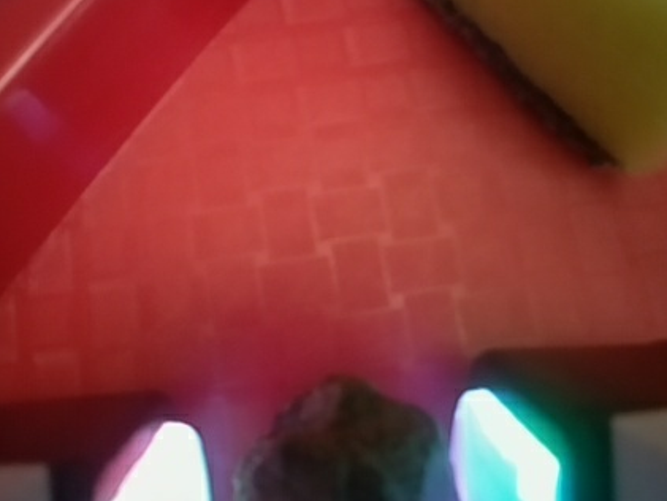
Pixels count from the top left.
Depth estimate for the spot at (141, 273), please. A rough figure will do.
0.07 m

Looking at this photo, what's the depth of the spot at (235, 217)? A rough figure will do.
0.08 m

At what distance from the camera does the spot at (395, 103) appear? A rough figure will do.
0.08 m

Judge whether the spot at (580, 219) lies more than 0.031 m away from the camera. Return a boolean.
true

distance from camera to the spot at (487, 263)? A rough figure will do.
0.08 m

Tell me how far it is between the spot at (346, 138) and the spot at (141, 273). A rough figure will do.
0.04 m

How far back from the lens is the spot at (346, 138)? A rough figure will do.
0.08 m

